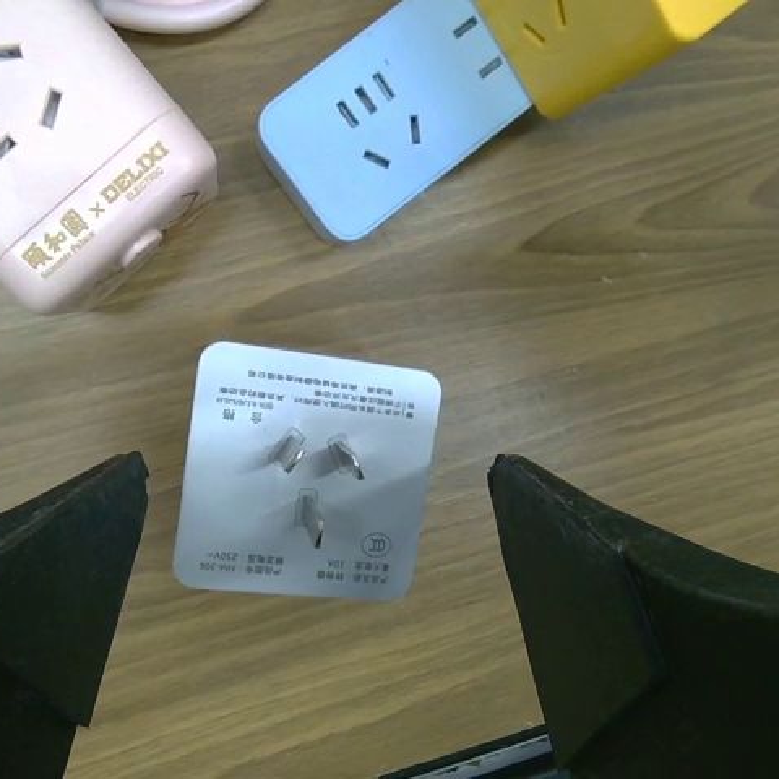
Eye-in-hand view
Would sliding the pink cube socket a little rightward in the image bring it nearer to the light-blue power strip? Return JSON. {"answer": "yes"}
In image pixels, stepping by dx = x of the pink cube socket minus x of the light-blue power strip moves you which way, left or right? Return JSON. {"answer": "left"}
